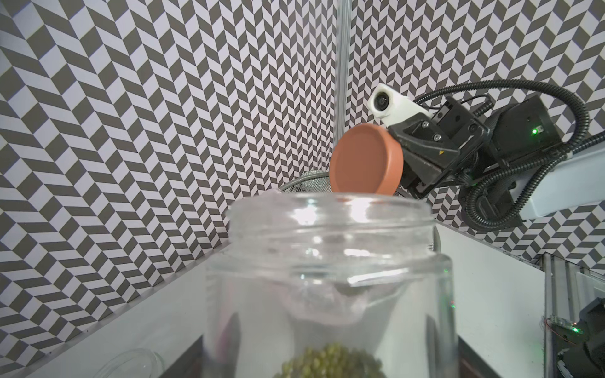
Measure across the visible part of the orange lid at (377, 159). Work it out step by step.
True span ≈ 7.2 cm
Endpoints: (331, 156), (403, 161)
Span in pixels = √((403 - 331)² + (161 - 156)²) = 72 px
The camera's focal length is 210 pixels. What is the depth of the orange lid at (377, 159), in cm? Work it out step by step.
Depth = focal length · true span / span in pixels = 210 · 7.2 / 72 = 21.0 cm
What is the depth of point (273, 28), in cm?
46.9
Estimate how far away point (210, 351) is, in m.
0.064
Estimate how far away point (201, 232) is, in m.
0.513
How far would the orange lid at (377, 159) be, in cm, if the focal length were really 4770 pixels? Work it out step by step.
Depth = focal length · true span / span in pixels = 4770 · 7.2 / 72 = 477.0 cm
